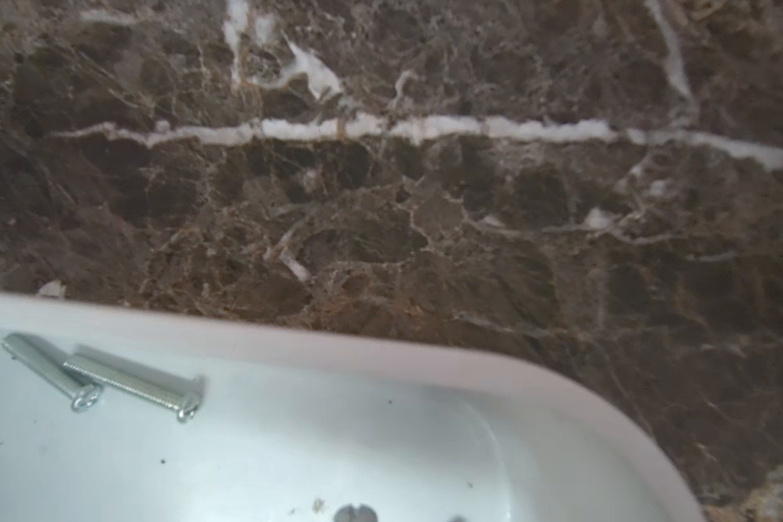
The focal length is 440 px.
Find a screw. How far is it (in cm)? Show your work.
Position in the image: (184, 403)
Edges: (74, 354), (196, 411)
Span in the image = √((196 − 74)² + (411 − 354)²) = 135 px
Real span ≈ 4.3 cm
Distance = focal length × real span ÷ span in the image = 440 × 4.3 ÷ 135 = 14.0 cm
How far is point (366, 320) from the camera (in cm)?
14.1
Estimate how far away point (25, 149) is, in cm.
14.3
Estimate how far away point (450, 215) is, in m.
0.137
